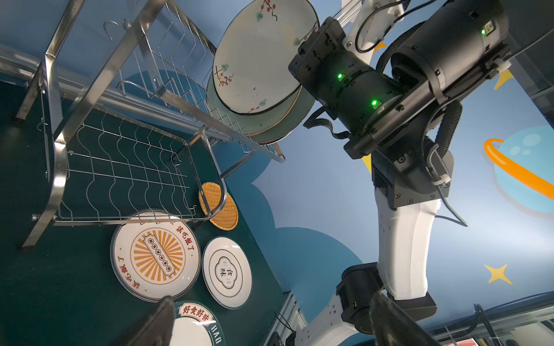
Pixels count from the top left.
is the lettered plate at [154, 253] less than 260 mm across
Answer in JSON.
Answer: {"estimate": true}
Which way does the lettered plate at [154, 253] need to move, left or right, to be horizontally centred in the photo? Answer in JSON.
Answer: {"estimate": "right"}
Which direction on screen, down or up, brings the lettered plate at [154, 253] to the dish rack at [120, 163]? Answer in JSON.
Answer: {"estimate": "up"}
